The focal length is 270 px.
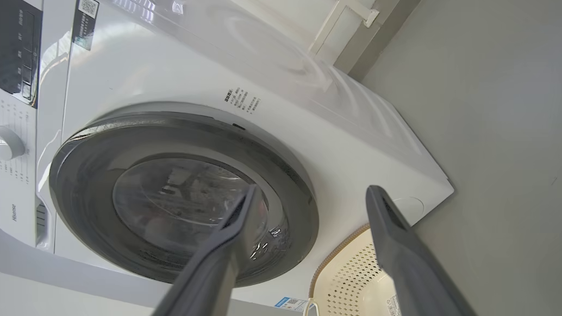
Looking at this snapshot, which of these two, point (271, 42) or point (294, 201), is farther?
point (271, 42)

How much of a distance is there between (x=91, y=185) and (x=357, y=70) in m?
1.069

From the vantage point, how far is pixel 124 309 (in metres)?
1.659

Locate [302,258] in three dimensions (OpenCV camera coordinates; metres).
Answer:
(0.046, 0.220, 0.572)

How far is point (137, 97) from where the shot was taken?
1.351ft

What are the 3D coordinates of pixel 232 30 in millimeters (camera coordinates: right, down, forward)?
(-93, -245, 531)

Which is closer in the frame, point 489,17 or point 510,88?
point 510,88

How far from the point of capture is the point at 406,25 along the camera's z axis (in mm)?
1048

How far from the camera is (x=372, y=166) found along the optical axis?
0.479 m

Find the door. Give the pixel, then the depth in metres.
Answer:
[81, 172], 0.447 metres

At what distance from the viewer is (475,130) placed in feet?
1.866

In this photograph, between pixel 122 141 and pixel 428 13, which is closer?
pixel 122 141

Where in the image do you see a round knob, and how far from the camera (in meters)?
(4, 141), 0.448 meters

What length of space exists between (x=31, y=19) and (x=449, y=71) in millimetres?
875

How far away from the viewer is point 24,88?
0.412 metres

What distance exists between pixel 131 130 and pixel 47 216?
36.2 cm

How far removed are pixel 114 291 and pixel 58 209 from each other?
1.610 meters

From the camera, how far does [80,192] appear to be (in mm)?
478

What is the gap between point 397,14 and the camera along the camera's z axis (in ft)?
3.467
